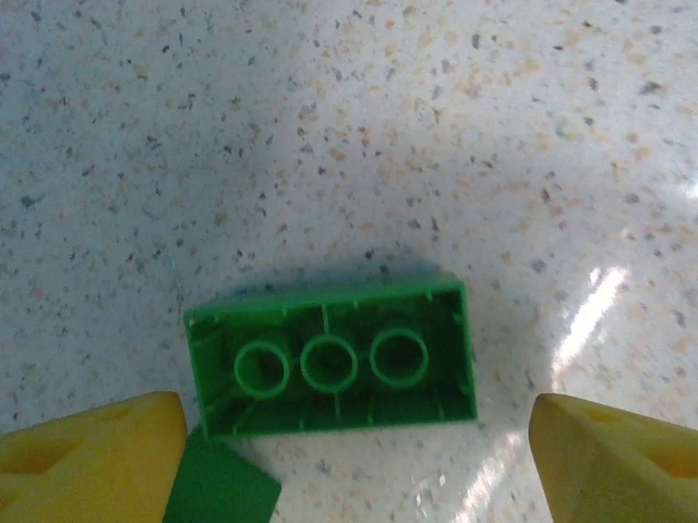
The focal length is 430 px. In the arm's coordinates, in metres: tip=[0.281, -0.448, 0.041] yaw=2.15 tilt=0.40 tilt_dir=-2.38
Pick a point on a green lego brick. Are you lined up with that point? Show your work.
Green lego brick: at (369, 354)
Going straight down, the gripper lands at: (356, 405)
Error right in the image ≈ 0.002 m
Error up in the image ≈ 0.013 m
Image right, in the arm's axes = (cos(yaw), sin(yaw)) = (cos(2.15), sin(2.15)) = (-0.547, 0.837)
Image up, in the arm's axes = (-sin(yaw), cos(yaw)) = (-0.837, -0.547)
Move = error right · image right + error up · image up = 0.002 · (-0.547, 0.837) + 0.013 · (-0.837, -0.547) = (-0.012, -0.005) m
Goal = tip + move = (0.281, -0.448) + (-0.012, -0.005) = (0.269, -0.453) m
Distance to move = √((-0.012)² + (-0.005)²) = 0.013 m
Lined up (within 0.02 m)? 0.013 < 0.02, so yes
